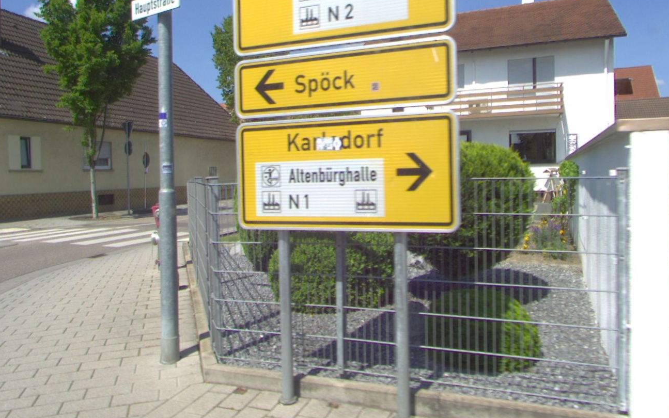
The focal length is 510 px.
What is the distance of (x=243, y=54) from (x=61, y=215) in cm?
1991

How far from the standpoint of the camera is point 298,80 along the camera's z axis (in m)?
3.00

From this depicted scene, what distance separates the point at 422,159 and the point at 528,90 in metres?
19.4

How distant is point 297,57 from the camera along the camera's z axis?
333 centimetres

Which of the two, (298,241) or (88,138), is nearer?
(298,241)

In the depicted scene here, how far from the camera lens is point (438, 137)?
106 inches

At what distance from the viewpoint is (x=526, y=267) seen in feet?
22.7

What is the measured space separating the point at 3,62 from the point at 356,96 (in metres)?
22.8

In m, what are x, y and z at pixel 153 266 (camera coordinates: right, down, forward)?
(-2.93, 0.89, 8.25)

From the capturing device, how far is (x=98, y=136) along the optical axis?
63.1 feet

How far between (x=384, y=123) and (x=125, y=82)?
790 inches

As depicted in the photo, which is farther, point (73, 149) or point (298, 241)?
point (73, 149)

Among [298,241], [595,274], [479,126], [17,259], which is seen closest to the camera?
[479,126]

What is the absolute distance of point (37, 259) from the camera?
32.6 feet

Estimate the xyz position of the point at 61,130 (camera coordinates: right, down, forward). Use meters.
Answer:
(-11.49, -3.17, 21.09)

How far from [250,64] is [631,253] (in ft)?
7.94

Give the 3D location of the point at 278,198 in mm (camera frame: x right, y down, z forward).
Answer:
(-345, -64, 3116)

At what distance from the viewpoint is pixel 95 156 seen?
19.7 meters

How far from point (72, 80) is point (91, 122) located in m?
1.68

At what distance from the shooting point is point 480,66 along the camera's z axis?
3.06 m

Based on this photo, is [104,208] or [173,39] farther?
[104,208]

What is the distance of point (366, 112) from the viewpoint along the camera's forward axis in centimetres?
311

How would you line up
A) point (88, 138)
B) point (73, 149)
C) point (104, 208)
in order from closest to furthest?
1. point (88, 138)
2. point (73, 149)
3. point (104, 208)
